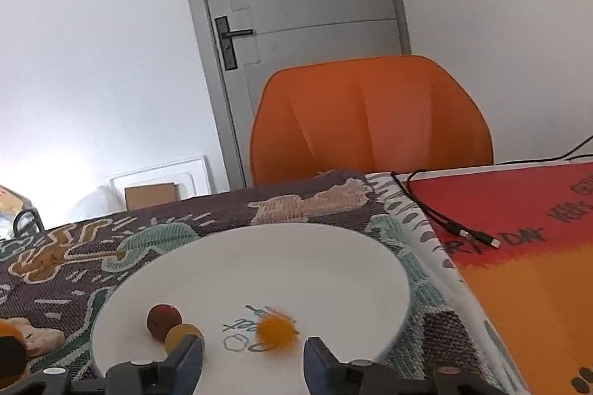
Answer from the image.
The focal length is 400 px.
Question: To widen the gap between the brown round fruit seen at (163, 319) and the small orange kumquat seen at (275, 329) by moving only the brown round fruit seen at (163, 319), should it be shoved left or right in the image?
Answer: left

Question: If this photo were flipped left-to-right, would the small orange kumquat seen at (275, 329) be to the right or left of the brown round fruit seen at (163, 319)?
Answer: left

